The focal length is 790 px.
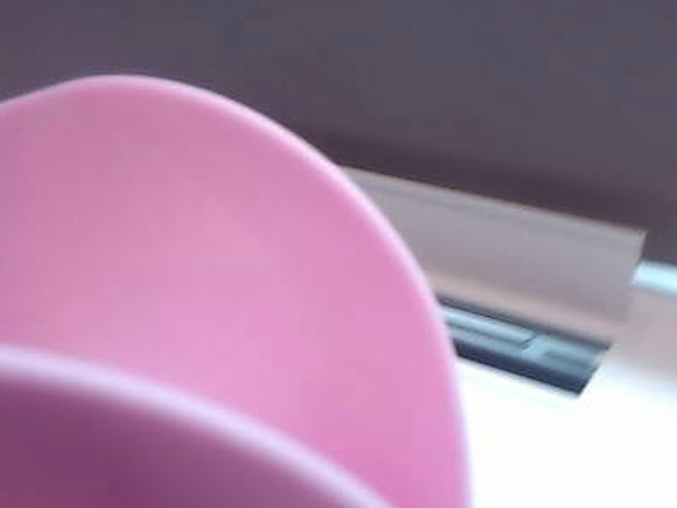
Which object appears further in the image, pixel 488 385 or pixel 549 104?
pixel 549 104

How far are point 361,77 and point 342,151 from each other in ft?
0.194

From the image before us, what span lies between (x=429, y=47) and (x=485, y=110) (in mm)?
52

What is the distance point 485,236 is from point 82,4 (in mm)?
359

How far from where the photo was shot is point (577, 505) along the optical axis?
1.084 feet

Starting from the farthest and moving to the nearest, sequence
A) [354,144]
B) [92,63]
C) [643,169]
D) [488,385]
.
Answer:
[92,63], [354,144], [643,169], [488,385]

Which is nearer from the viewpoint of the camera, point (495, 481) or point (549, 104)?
point (495, 481)

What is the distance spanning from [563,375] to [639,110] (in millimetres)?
160

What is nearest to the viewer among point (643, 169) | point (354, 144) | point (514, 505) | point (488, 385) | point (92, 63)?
point (514, 505)

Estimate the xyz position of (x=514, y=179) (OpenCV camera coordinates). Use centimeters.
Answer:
(11.5, -4.9, 51.0)

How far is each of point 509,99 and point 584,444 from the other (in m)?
0.223

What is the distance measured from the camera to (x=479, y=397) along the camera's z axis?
40.4 centimetres

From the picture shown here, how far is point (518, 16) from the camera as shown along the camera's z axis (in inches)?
18.19

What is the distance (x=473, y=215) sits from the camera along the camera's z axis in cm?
50.9

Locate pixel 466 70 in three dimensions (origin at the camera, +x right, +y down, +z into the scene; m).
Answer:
(0.079, -0.114, 0.493)

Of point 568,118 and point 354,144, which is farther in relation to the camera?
point 354,144

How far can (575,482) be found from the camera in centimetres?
34.3

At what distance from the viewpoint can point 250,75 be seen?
584mm

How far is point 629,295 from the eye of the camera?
0.470 meters

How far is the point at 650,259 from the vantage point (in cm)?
48.8

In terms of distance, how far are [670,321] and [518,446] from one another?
0.546 feet

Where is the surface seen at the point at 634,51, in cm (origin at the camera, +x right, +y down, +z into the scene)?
(16.5, -11.3, 43.5)

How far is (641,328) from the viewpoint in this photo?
0.464 m
